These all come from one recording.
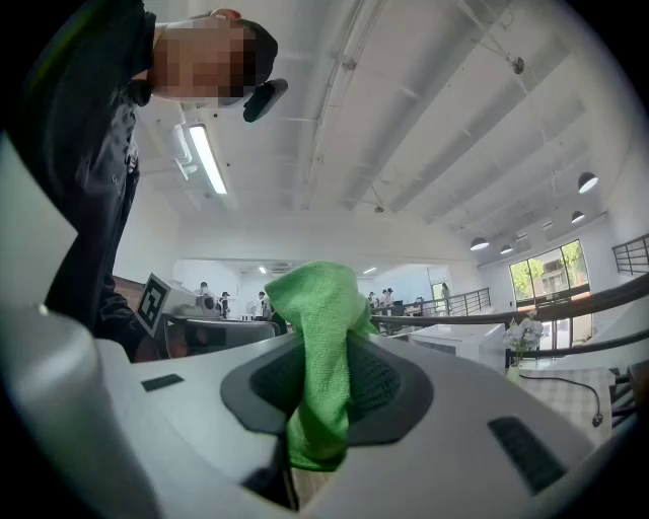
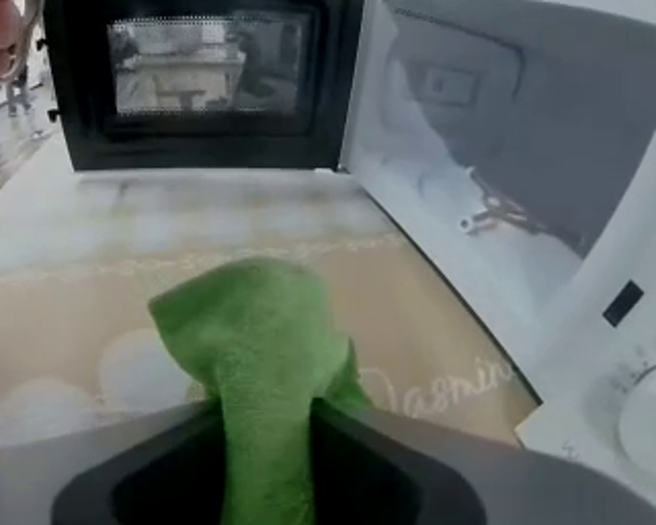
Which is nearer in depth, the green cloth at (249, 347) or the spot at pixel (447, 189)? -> That's the green cloth at (249, 347).
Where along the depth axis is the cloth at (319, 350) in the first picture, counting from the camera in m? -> Depth: 0.09 m.
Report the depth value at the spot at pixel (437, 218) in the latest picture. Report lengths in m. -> 0.28 m.
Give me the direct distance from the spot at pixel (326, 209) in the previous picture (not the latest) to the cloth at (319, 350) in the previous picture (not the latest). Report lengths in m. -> Straight line: 3.70 m.
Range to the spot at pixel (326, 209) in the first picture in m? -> 3.58 m.
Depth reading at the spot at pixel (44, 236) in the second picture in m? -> 0.22 m from the camera.
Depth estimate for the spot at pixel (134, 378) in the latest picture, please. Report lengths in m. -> I'd say 0.15 m.
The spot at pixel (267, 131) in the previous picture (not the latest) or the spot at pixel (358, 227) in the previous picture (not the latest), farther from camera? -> The spot at pixel (358, 227) in the previous picture (not the latest) is further.
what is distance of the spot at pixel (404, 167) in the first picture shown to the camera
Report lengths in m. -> I'd estimate 2.66 m.
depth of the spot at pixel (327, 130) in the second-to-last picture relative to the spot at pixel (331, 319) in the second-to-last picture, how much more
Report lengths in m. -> Estimated 1.62 m.
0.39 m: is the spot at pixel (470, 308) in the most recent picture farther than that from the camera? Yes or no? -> No.
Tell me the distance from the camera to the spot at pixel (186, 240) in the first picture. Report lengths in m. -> Around 2.74 m.
